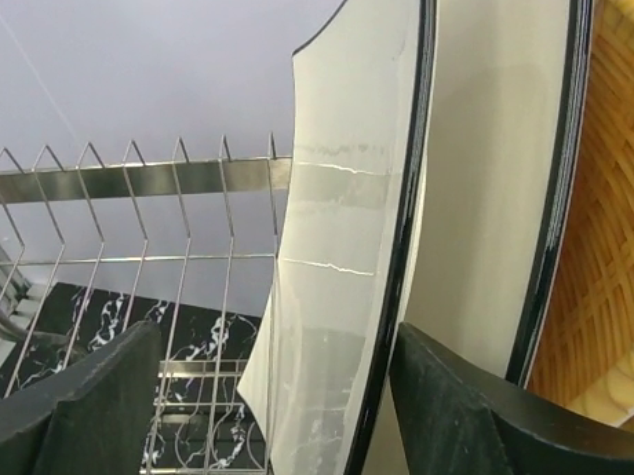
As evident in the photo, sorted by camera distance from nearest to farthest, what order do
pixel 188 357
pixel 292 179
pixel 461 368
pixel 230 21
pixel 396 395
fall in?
pixel 461 368 → pixel 396 395 → pixel 292 179 → pixel 230 21 → pixel 188 357

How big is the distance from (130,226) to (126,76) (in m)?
0.218

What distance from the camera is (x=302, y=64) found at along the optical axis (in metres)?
0.303

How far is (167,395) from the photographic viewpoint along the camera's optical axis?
24.96 inches

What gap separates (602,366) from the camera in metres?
0.130

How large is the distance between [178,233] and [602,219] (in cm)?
52.2

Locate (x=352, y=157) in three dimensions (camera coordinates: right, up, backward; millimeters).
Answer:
(14, 32, -222)

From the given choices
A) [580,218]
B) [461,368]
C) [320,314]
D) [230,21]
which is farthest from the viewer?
[230,21]

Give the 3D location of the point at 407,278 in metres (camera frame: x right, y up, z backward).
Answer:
(0.021, -0.010, -0.126)

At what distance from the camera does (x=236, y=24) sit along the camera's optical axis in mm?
419

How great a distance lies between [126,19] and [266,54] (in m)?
0.118

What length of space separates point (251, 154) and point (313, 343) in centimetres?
31.5

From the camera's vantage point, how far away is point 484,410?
85 mm

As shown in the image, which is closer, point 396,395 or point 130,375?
point 130,375

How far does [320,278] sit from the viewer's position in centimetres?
23.5

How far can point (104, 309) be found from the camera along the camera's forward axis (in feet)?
2.404

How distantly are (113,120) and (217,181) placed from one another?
0.688ft

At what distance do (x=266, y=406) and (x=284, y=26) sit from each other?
28.2 cm

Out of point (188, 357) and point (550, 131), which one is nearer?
point (550, 131)

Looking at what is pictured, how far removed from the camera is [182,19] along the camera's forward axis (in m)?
0.424

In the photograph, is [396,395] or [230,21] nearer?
[396,395]

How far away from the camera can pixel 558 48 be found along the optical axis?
0.125m

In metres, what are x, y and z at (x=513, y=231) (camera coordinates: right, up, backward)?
(0.046, 0.001, -0.131)
